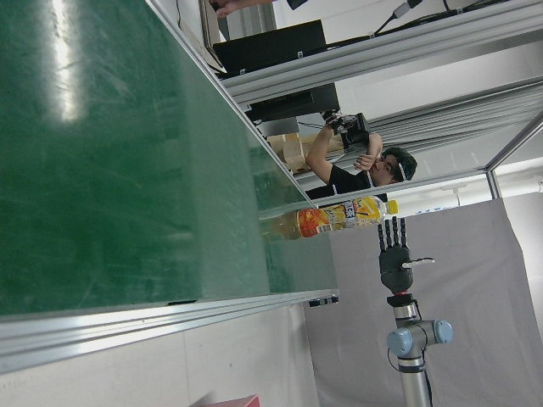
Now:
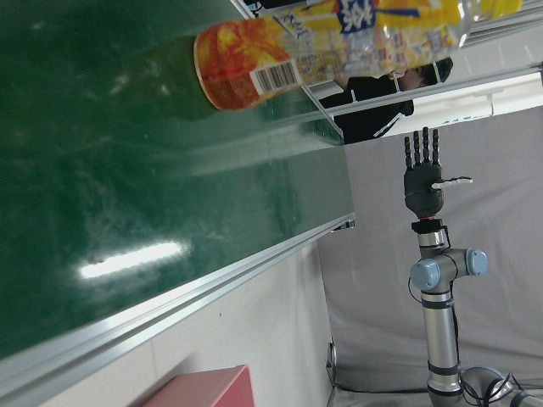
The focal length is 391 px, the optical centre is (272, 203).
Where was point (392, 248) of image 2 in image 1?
[373, 324]
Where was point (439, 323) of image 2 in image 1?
[415, 386]
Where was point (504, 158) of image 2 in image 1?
[463, 243]
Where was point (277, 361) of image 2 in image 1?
out of view
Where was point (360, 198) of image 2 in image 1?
[343, 278]
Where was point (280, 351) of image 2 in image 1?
out of view
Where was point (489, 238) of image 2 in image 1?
[457, 314]
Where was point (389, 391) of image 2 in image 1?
out of view
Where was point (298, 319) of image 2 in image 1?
[290, 386]
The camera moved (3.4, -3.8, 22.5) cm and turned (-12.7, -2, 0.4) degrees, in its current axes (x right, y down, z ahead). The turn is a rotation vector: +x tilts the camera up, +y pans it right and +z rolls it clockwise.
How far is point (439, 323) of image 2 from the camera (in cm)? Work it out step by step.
Match in image 1: (415, 386)
Lens distortion: small
With the camera's turn undone = (415, 386) rotated by (12.7, 2, -0.4) degrees = (420, 289)
Parallax in y = 289 - 323 = -34 px
Pixels from centre = 289 - 203 = 86 px
Depth = (focal length · move down - pixels from centre · move ahead) / parallax = (391 · (-3.8) - 86 · 22.5) / (-34) = (-1485.8 - 1935) / (-34) = -3420.8 / (-34) = 100.6 cm
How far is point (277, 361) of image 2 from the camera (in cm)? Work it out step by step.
Match in image 1: out of view, so can't triangulate
Estimated depth ≈ 94.7 cm
